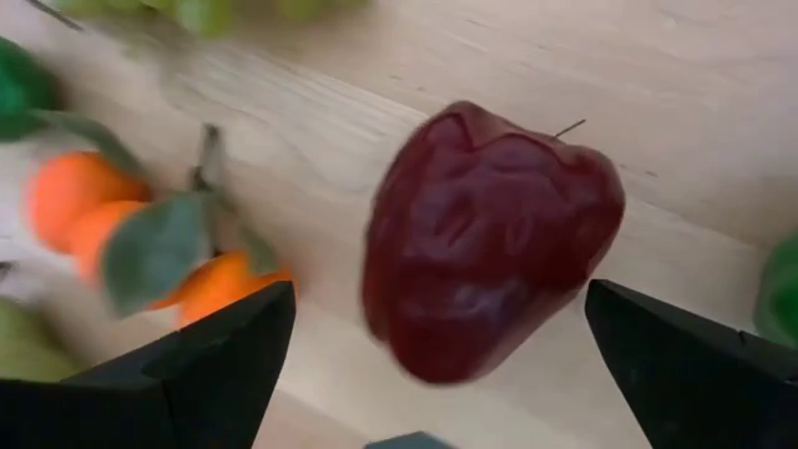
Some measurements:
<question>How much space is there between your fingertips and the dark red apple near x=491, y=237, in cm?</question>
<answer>2.6 centimeters</answer>
